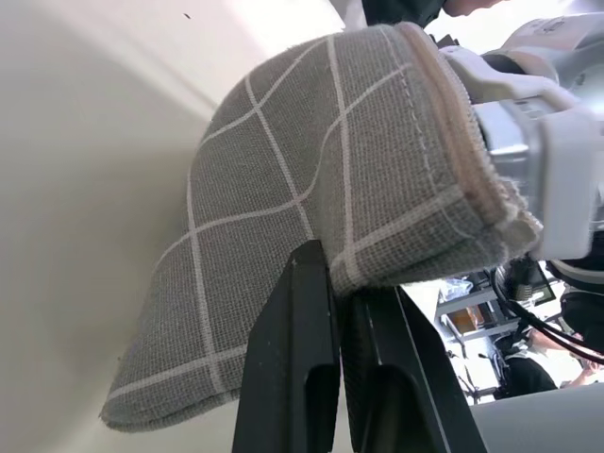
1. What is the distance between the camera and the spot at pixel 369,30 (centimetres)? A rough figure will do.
About 11 centimetres from the camera.
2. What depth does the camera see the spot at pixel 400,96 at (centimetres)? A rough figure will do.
8 centimetres or so.
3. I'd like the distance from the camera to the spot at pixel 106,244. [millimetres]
It's about 132 millimetres away.
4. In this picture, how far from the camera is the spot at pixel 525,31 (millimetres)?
Estimated at 166 millimetres.
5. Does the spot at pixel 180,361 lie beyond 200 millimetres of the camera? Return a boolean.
false
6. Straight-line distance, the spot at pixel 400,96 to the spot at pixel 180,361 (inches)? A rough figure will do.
About 3 inches.
